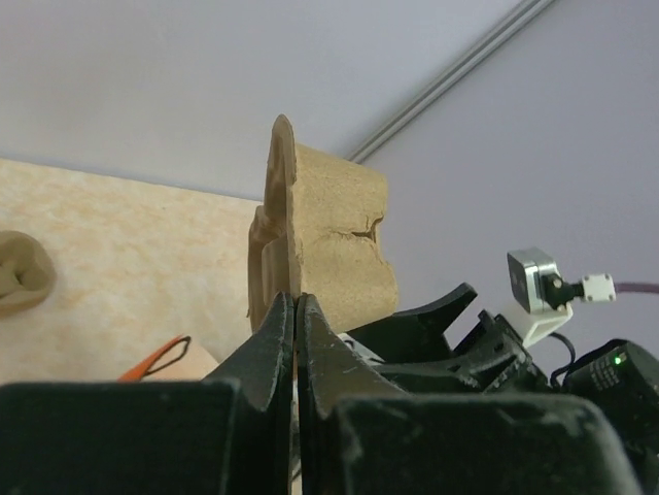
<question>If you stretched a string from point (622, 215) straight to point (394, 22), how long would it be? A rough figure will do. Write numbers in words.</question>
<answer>four hundred eighty-seven millimetres</answer>
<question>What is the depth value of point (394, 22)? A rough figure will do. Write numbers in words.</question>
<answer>seven hundred sixty-three millimetres</answer>
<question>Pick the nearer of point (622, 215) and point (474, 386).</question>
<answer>point (474, 386)</answer>
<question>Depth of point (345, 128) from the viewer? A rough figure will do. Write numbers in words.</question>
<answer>nine hundred seventy-eight millimetres</answer>
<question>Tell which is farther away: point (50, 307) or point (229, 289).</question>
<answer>point (229, 289)</answer>
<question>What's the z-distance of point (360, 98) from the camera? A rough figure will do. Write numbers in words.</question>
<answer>nine hundred eight millimetres</answer>
